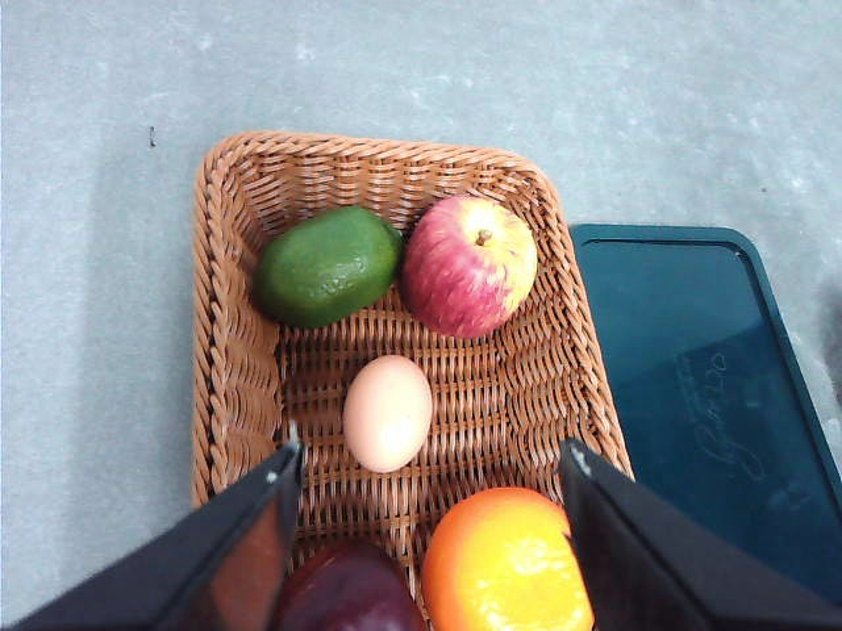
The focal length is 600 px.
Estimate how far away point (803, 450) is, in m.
0.40
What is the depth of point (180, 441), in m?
0.30
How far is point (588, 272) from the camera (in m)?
0.41
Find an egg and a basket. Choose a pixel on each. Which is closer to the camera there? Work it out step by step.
Egg: pixel (387, 413), depth ~ 28.2 cm
Basket: pixel (524, 387), depth ~ 33.7 cm
Compare the depths: 28.2 < 33.7
Closer to the camera: egg
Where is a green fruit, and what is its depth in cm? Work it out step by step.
Position in the image: (332, 263)
Edges: (258, 301), (398, 231)
Apparent span = sqrt((398 - 258)**2 + (301 - 231)**2) = 157 px
Real span ~ 8.1 cm
Distance = focal length * real span / apparent span = 600 * 8.1 / 157 = 31.0 cm
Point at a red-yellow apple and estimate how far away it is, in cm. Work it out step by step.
Position in the image: (471, 255)
Edges: (436, 330), (499, 206)
Apparent span = sqrt((499 - 436)**2 + (330 - 206)**2) = 139 px
Real span ~ 7.5 cm
Distance = focal length * real span / apparent span = 600 * 7.5 / 139 = 32.4 cm
